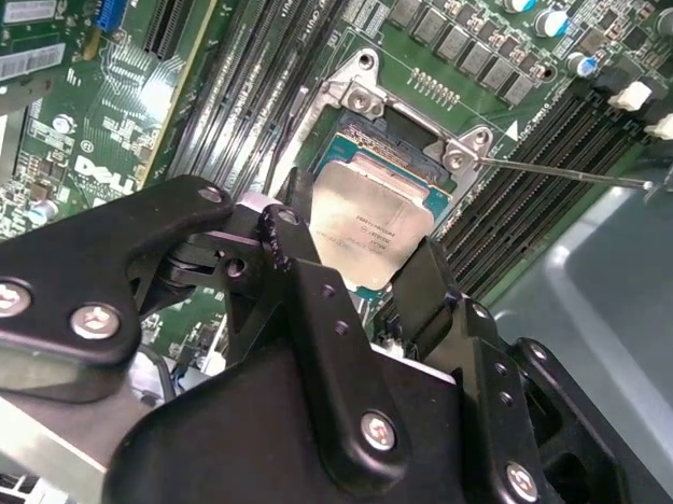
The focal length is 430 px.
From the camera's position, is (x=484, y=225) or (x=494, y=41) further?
(x=484, y=225)

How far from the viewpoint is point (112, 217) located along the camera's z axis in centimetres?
8.3

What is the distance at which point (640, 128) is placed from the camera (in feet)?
0.53

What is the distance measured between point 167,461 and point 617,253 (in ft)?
0.60

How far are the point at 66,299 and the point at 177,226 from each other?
32 mm

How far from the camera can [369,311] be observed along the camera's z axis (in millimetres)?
222

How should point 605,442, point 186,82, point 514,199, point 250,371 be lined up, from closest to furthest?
point 250,371
point 605,442
point 186,82
point 514,199

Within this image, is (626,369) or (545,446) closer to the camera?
(545,446)

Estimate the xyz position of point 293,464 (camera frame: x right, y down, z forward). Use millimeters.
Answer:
(-6, 30, 61)

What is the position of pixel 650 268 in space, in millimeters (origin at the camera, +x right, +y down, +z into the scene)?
(117, 6, 157)

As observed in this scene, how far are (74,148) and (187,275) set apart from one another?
11.8 cm

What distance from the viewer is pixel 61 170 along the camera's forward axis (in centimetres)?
18.2

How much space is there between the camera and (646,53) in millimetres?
158

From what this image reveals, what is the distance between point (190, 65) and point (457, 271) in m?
0.15

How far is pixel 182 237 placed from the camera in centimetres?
9.5

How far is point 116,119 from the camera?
0.17m

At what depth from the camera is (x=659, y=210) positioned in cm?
16.5

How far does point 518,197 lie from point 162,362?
0.634 ft

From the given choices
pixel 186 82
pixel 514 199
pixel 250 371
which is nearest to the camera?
pixel 250 371

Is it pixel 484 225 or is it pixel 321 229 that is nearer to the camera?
pixel 321 229

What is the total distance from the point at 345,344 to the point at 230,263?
44 millimetres

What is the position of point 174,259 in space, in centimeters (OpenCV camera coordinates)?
(-3.9, 0.2, 10.2)

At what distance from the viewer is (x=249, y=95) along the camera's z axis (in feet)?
0.54
